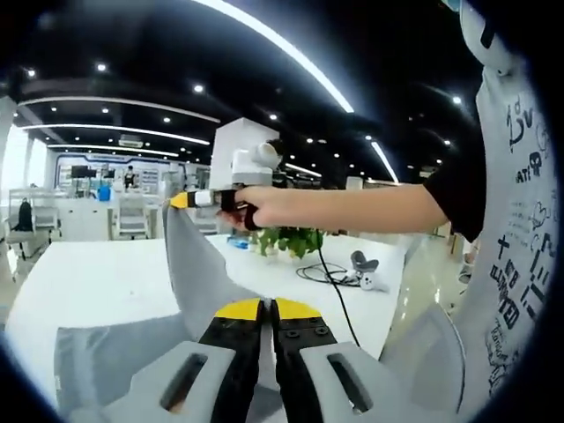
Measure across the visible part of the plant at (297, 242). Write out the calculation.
Actual size ≈ 30.5 cm
Endpoints: (258, 239), (321, 244)
Size in pixels = √((321 - 258)² + (244 - 239)²) = 63 px
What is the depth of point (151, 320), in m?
0.333
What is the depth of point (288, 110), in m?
3.343
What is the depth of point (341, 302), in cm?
56.6
